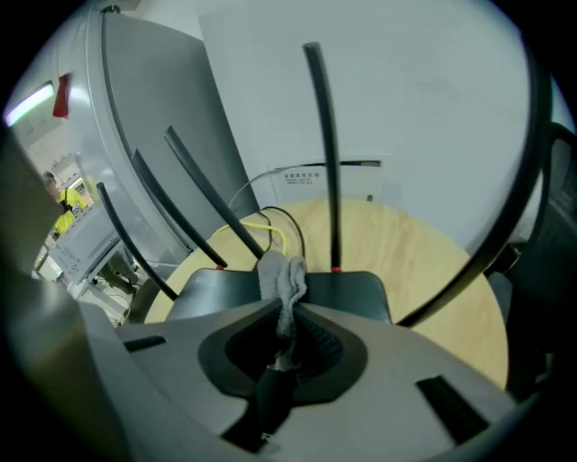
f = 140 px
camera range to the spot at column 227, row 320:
63 mm
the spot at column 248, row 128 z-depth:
336 mm
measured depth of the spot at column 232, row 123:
335 mm
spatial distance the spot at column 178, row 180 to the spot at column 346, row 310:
472 mm
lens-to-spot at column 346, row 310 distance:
103 mm
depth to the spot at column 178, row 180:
316 mm
